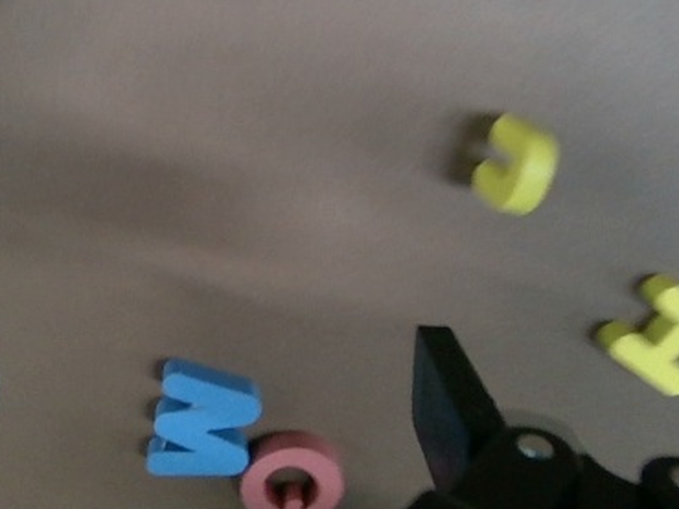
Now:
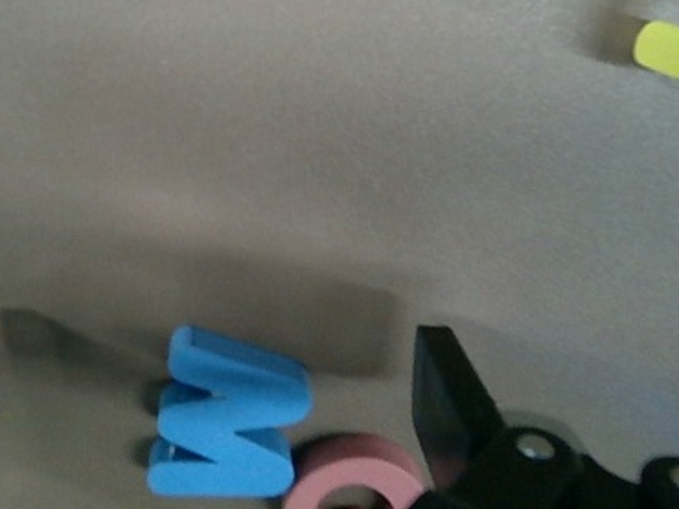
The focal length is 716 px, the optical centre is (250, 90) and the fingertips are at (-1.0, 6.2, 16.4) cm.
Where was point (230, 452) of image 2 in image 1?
[205, 445]
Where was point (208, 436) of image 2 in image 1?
[189, 434]
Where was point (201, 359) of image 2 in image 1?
[185, 381]
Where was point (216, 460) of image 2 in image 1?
[194, 450]
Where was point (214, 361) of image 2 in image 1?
[194, 382]
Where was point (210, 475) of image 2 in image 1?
[191, 460]
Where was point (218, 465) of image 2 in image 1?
[196, 454]
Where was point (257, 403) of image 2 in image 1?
[224, 411]
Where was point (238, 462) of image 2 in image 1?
[210, 451]
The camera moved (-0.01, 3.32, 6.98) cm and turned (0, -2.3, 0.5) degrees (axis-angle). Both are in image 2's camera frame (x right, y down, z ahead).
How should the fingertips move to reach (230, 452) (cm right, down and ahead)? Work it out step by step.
Same point in image 1: (205, 445)
Lens distortion: small
With the camera's turn undone = (205, 445) rotated by (0, 2.3, -0.5) degrees = (237, 445)
Parallax in x = 237 - 230 = 7 px, too small to triangulate
Estimated depth ≈ 15.4 cm
Right of the camera = (x - centre x) × depth / focal length = (230 - 250) × 15.4 / 716 = -0.4 cm
Down from the camera = (y - centre y) × depth / focal length = (452 - 90) × 15.4 / 716 = 7.8 cm
From the fingertips = (right, down, depth) - fingertips = (-0.4, 7.8, 15.4) - (-1.0, 6.2, 16.4) = (0.6, 1.6, -1.0) cm
Between the fingers? maybe
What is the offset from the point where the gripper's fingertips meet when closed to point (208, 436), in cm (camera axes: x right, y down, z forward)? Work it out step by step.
Same point in image 1: (189, 434)
Lens distortion: small, but the point shifts too little to triangulate reliably
Estimated depth ≈ 15.2 cm
Right of the camera = (x - centre x) × depth / focal length = (208 - 250) × 15.2 / 716 = -0.9 cm
Down from the camera = (y - centre y) × depth / focal length = (436 - 90) × 15.2 / 716 = 7.3 cm
From the fingertips = (right, down, depth) - fingertips = (-0.9, 7.3, 15.2) - (-1.0, 6.2, 16.4) = (0.1, 1.1, -1.2) cm
Between the fingers? maybe
